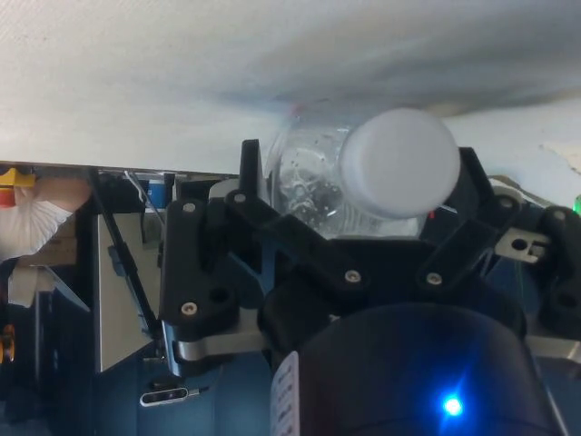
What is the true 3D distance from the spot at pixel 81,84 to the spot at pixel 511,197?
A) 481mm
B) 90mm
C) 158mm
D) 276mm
C
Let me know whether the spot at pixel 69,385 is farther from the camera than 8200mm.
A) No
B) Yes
A
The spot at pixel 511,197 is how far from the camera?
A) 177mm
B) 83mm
A
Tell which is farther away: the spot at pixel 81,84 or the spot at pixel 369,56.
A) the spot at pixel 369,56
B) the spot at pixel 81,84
B
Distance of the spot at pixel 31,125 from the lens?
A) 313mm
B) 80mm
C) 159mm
A
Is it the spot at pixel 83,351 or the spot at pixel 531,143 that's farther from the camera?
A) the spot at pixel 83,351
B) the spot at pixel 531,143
A
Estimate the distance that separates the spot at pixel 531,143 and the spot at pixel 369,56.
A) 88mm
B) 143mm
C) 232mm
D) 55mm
C
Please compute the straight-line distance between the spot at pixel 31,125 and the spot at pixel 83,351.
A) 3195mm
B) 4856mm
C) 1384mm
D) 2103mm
A
